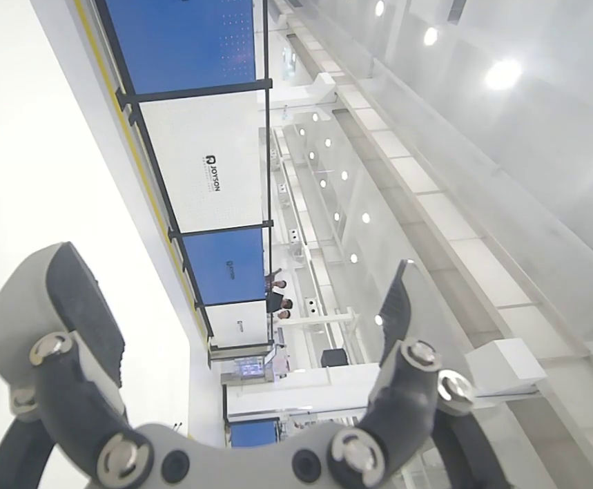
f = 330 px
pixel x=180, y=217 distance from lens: 2378mm
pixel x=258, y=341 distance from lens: 3620mm
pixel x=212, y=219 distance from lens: 2429mm
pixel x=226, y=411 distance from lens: 3403mm
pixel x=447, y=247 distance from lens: 3689mm
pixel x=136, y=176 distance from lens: 1953mm
